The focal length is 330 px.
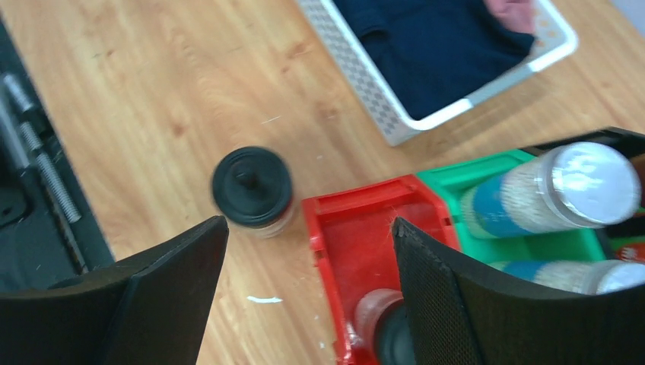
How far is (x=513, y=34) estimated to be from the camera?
0.339 metres

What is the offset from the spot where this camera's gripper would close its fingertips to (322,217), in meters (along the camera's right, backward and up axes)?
(0.009, -0.171, -0.017)

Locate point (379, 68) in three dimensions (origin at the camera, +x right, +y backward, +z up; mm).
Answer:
(60, -323, 110)

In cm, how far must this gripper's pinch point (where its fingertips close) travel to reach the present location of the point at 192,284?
5.6

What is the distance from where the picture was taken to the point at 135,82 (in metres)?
0.378

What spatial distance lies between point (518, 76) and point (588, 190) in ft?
0.479

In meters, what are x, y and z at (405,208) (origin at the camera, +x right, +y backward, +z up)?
(0.092, -0.353, -0.030)

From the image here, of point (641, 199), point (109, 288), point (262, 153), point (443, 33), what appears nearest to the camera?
point (109, 288)

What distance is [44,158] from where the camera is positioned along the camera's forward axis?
36.0 centimetres

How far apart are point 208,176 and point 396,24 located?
0.265m

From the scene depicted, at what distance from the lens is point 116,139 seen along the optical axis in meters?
0.360

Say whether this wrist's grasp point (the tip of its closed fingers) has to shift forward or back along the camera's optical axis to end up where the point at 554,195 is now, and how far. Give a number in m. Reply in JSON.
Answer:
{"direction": "forward", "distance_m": 0.072}

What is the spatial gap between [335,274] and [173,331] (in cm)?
25.0

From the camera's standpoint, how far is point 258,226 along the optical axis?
244mm

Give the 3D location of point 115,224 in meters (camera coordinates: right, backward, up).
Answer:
(-0.212, -0.338, -0.046)

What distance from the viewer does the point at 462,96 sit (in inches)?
14.00

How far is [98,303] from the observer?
2.63 inches

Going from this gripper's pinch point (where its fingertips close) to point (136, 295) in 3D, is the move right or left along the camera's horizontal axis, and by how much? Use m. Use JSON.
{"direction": "left", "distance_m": 0.039}

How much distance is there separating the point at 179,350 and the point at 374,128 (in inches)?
12.63

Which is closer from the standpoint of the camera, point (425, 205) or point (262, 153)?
point (262, 153)

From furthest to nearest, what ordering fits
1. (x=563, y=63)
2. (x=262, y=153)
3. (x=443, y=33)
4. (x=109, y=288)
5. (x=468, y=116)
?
1. (x=563, y=63)
2. (x=468, y=116)
3. (x=443, y=33)
4. (x=262, y=153)
5. (x=109, y=288)

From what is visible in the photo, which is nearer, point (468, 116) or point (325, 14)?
point (325, 14)

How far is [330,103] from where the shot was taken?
1.267ft

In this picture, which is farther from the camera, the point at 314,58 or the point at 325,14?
the point at 314,58

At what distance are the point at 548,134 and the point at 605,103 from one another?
0.094m

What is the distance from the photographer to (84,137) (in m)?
0.358

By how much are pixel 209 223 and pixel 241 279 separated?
22.0 centimetres
